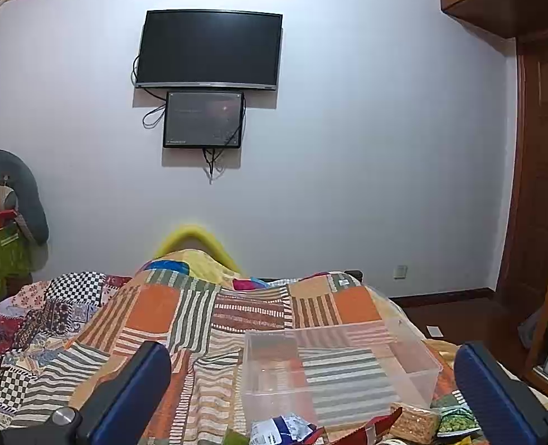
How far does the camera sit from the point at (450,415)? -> Roughly 33.2 cm from the viewpoint.
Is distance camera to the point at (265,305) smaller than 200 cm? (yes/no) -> Yes
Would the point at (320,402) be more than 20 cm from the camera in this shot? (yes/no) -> Yes
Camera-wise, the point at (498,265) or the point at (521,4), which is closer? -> Should be the point at (521,4).
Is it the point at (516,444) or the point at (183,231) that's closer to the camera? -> The nearer one is the point at (516,444).
